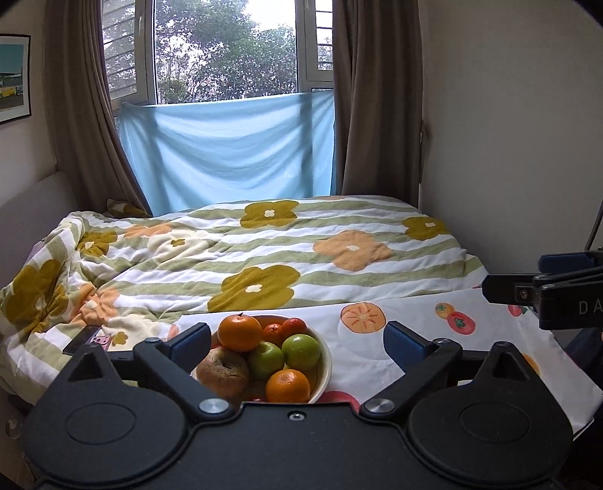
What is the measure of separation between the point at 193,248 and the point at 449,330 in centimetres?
96.0

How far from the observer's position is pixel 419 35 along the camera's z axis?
3.595 ft

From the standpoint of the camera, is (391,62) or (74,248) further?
(391,62)

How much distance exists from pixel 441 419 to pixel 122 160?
1.813 meters

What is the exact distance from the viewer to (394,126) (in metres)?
1.416

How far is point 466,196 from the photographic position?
1155 mm

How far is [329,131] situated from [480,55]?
1.012 meters

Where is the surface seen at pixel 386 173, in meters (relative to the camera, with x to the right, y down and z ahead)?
(0.537, -0.531, 1.575)

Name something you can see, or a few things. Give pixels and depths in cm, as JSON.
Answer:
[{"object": "table", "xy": [381, 362], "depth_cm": 40.9}, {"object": "brown fruit", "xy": [222, 369], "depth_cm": 32.8}, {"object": "bed", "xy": [286, 245], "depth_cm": 108.2}, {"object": "bowl", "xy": [323, 371], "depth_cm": 36.8}]

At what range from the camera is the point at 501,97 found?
30.19 inches

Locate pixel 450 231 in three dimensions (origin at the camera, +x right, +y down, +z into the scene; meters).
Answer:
(0.812, -0.158, 1.322)

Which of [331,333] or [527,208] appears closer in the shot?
[331,333]

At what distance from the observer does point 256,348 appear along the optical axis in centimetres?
37.4

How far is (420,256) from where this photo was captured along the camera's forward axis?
989 mm

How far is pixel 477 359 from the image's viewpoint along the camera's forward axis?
0.283 feet

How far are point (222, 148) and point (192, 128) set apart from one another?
0.223m

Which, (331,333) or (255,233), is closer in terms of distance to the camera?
(331,333)

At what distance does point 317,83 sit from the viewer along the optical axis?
141.8 cm
